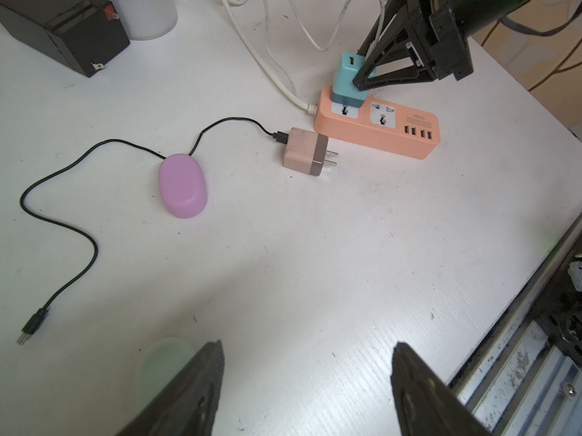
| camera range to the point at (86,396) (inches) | 7.7 |
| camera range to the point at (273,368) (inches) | 8.4 |
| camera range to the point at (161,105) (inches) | 11.7 |
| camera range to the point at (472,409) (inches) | 8.6 |
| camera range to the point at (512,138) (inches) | 14.0 |
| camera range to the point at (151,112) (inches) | 11.5 |
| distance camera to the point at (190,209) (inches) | 9.5 |
